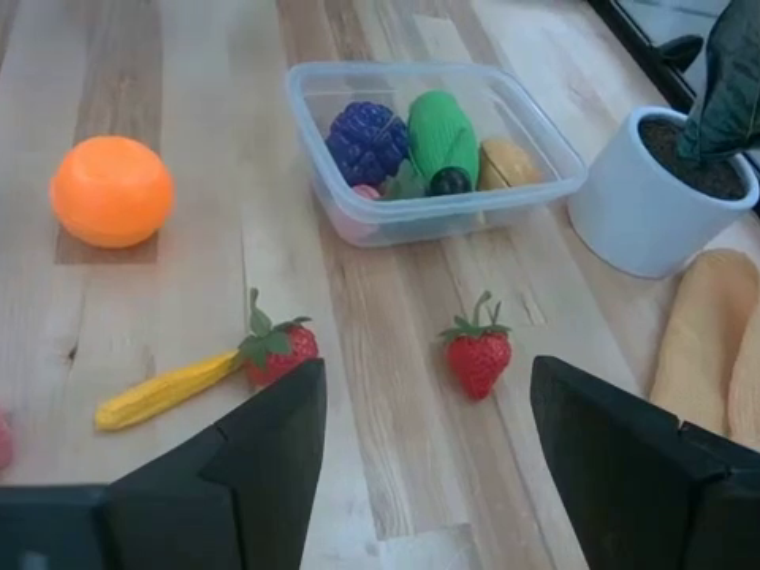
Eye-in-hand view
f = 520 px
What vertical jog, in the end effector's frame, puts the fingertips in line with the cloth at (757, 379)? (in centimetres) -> 10.5 cm down.
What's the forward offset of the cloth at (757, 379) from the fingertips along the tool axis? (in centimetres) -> 17.4 cm more.
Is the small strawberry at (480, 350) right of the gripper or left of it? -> Right!
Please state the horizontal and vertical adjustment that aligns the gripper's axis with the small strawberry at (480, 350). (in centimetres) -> Go 3.8 cm right and 6.3 cm down.
